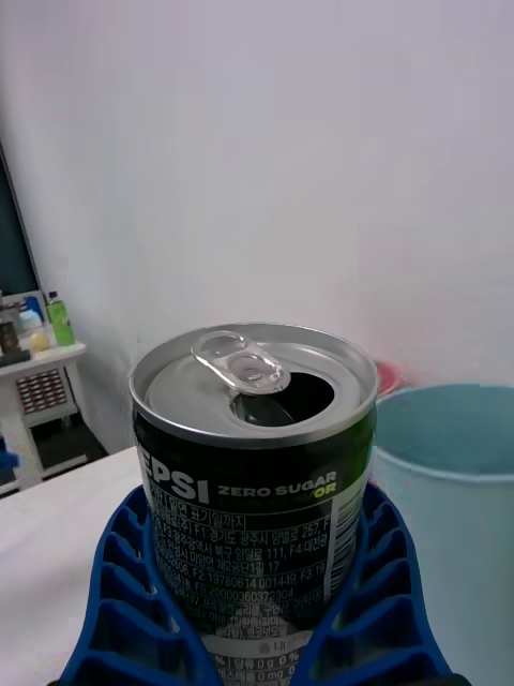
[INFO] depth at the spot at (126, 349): 154 centimetres.
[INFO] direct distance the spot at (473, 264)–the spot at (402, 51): 21 centimetres.
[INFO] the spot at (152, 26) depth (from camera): 75 centimetres.
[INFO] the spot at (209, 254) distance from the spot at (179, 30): 37 centimetres.
